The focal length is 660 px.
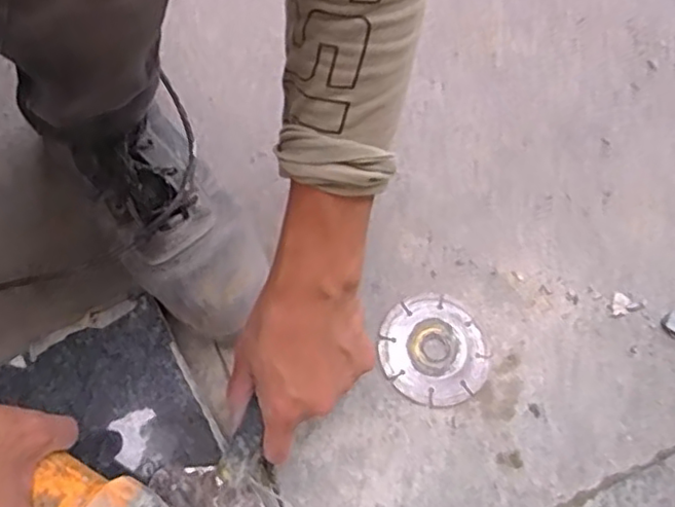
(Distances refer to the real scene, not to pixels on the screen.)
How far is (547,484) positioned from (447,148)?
32.1 centimetres

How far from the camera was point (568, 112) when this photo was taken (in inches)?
27.82

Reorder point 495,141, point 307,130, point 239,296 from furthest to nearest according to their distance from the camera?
point 495,141 → point 239,296 → point 307,130

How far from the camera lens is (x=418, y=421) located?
1.912ft

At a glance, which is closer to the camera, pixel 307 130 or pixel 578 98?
pixel 307 130

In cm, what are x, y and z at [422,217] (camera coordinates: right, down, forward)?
(8.0, -3.4, 64.3)

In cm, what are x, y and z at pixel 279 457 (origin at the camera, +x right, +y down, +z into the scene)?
(-4.2, 14.5, 47.1)

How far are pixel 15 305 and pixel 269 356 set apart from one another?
0.279m

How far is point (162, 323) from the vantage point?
0.568 meters

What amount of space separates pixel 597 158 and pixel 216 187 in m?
0.387

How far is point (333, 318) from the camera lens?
0.435 meters

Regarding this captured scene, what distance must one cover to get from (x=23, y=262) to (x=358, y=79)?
384mm

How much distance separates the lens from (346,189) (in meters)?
0.389

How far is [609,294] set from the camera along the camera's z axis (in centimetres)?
64.4

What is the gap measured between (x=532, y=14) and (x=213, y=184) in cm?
41.0

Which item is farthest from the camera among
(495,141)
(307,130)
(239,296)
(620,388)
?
(495,141)

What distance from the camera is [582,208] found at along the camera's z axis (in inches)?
26.43

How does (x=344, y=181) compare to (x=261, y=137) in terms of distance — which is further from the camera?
(x=261, y=137)

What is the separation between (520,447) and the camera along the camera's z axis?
58.7cm

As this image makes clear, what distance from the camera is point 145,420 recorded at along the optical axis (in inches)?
21.05

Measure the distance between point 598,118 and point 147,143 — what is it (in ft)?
1.521

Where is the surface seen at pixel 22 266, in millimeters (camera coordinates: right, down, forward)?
(-289, 12, 583)
